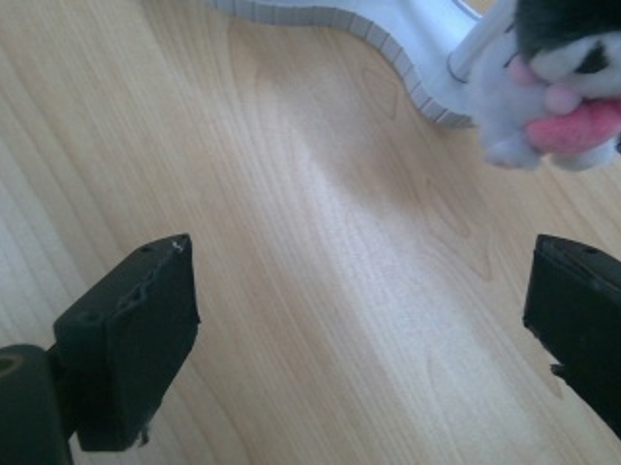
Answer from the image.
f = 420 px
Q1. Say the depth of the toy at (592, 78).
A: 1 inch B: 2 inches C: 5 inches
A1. C

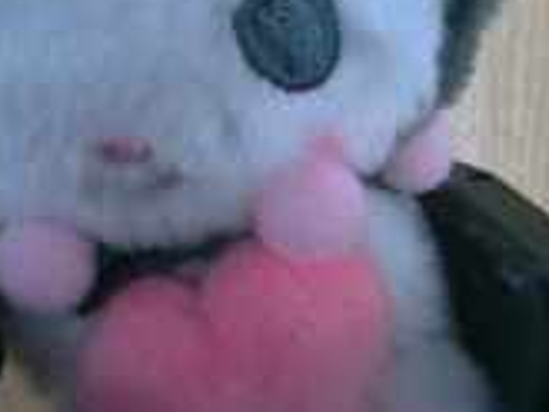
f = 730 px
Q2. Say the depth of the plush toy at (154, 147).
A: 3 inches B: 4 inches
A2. A

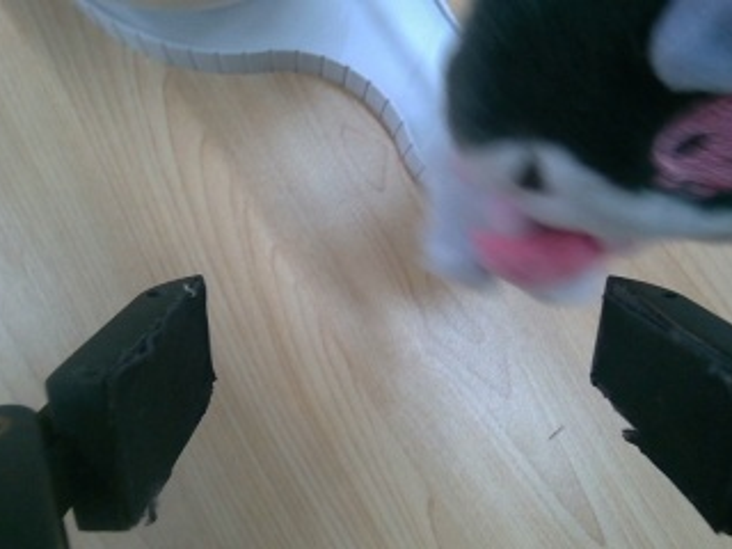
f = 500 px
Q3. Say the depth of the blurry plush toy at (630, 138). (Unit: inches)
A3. 3 inches

